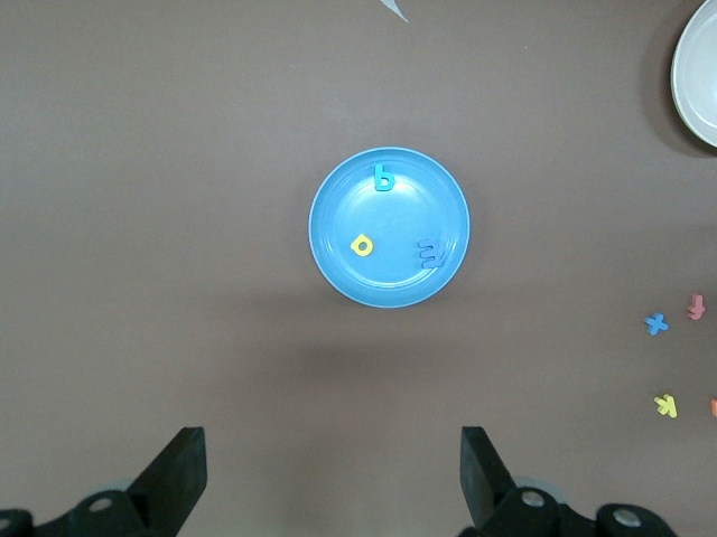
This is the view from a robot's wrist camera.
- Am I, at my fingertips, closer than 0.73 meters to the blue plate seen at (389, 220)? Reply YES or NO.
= YES
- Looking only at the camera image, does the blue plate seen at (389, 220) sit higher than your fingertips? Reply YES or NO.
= YES
